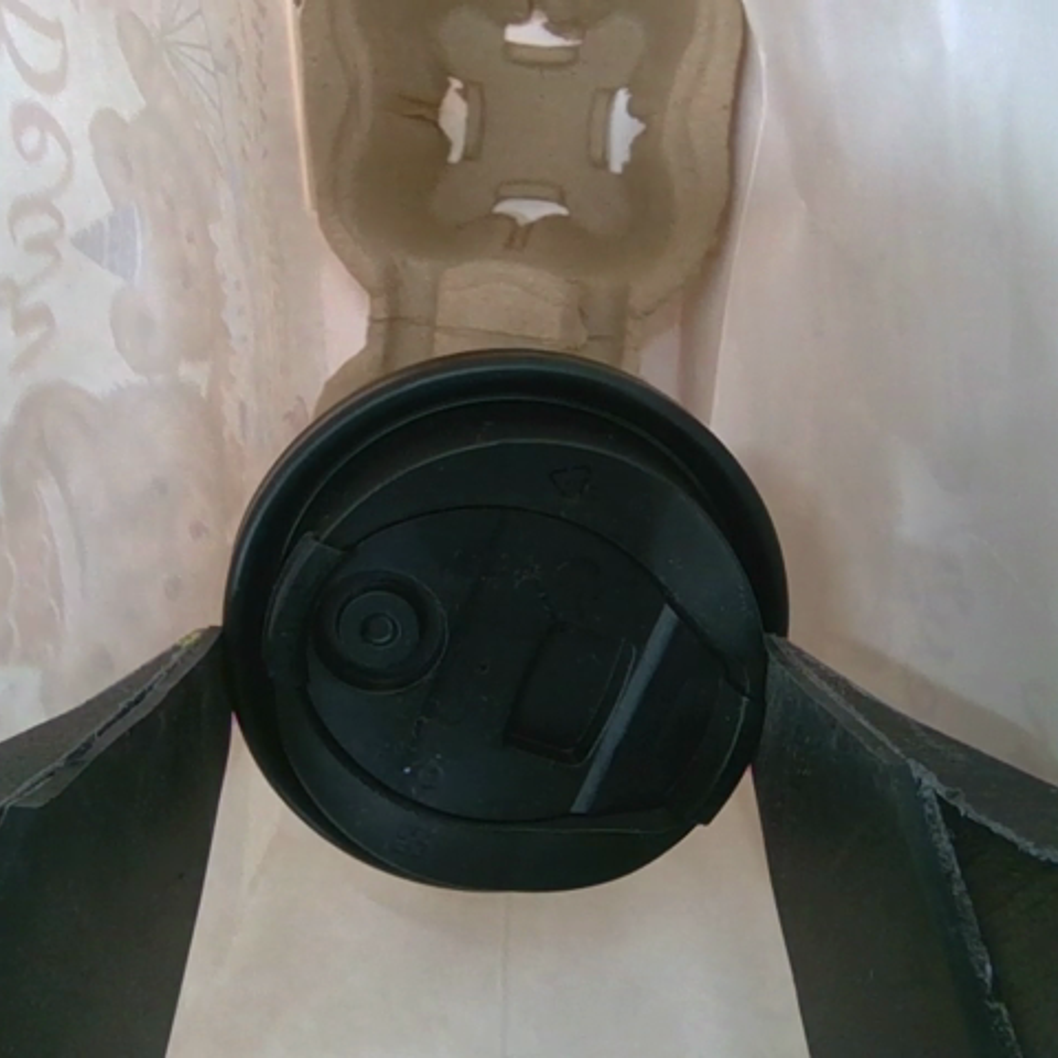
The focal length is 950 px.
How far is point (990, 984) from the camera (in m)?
0.075
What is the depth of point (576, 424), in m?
0.128
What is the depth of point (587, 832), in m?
0.135
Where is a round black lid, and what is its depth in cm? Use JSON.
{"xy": [510, 578], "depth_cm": 12.7}
